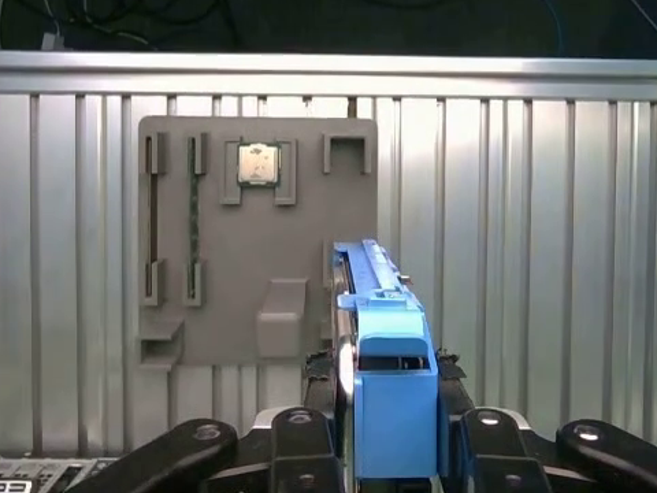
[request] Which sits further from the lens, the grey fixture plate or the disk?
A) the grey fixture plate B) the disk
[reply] A)
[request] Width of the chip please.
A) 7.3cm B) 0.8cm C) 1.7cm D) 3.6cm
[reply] D)
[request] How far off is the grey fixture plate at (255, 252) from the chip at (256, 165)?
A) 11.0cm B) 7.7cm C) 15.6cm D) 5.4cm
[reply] B)
